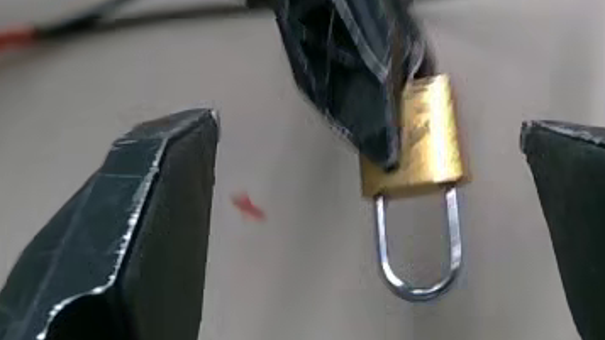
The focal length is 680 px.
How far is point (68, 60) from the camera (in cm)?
29.9
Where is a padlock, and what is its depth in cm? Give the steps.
Location: (431, 158)
Edges: (371, 199), (464, 182)
Size in pixels = sqrt((464 - 371)**2 + (199 - 182)**2) = 95 px
True size ~ 2.1 cm
Distance from the camera = focal length * true size / size in pixels = 680 * 2.1 / 95 = 15.0 cm
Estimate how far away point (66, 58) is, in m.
0.30
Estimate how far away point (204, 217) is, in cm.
8.8
